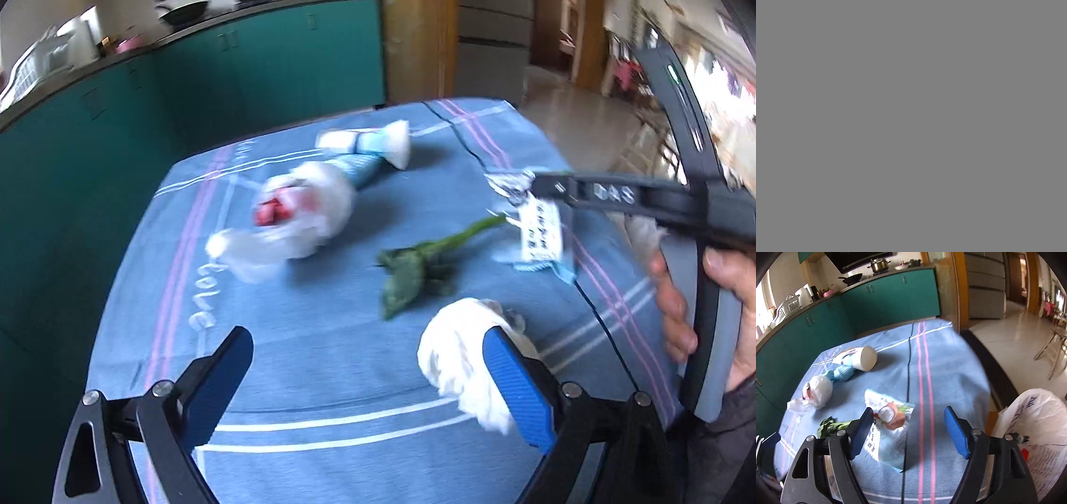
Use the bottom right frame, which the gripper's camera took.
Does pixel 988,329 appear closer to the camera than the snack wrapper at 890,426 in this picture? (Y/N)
N.

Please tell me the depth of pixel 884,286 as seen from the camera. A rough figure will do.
1.16 m.

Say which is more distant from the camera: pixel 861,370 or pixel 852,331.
Pixel 852,331.

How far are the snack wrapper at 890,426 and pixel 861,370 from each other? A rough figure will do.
0.19 m.

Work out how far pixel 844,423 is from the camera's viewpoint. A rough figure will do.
0.15 m.

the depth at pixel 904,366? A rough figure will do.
0.23 m.

